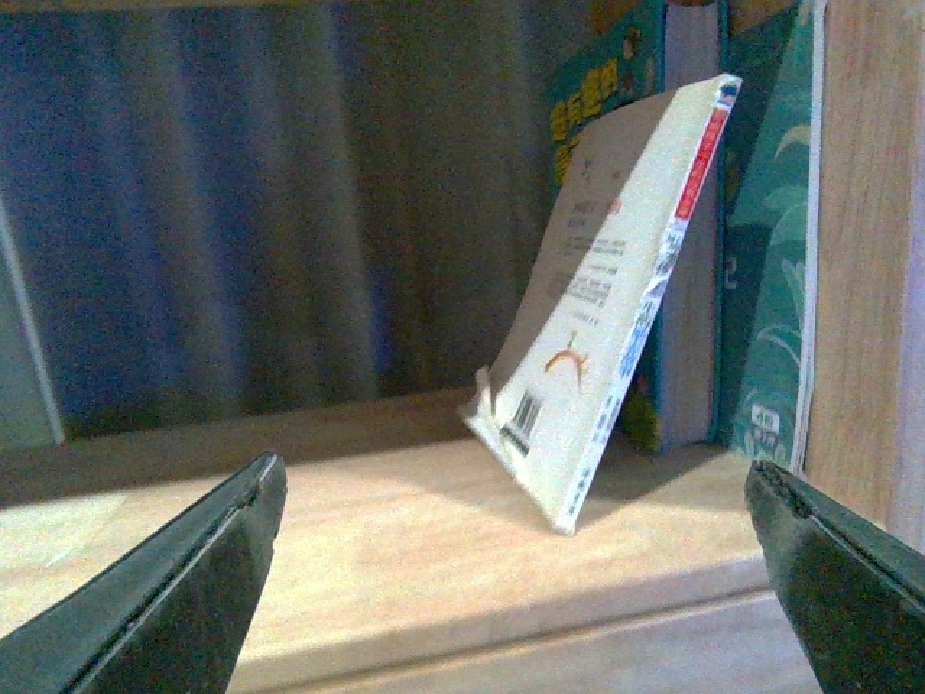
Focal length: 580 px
Where do I need to move, side to side and up and down, to be pointing at the yellow-green cover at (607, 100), in centimetres? Round it. Digits only. Positive means right and down.
Answer:
[+8, -3]
Is the teal book inside 15 cm of the manipulator's finger tips? Answer yes or no.
Answer:
No.
How far away does the paperback sit from the point where this was shot, in centimetres? Round it. Digits only.
Answer:
26
Relative to where the hand is now, is the paperback left or right?
Answer:
right
Along the approach vector, what's the offset from the TCP to the yellow-green cover, in centimetres? Round it. Digits only.
Answer:
30
